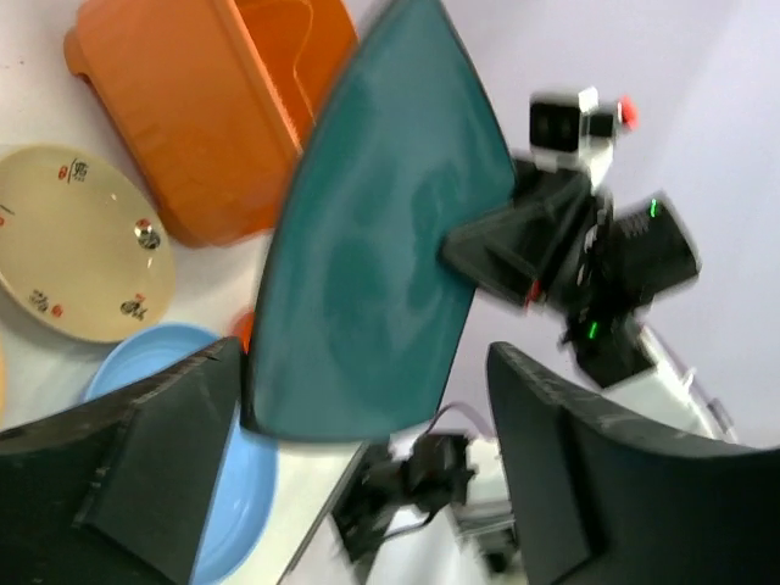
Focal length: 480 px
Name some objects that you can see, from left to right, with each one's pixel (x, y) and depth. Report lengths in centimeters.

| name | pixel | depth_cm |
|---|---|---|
| beige patterned plate | [83, 251] | 35.7 |
| orange plastic container | [216, 102] | 36.5 |
| blue plate | [240, 508] | 41.3 |
| orange plastic container | [241, 328] | 50.6 |

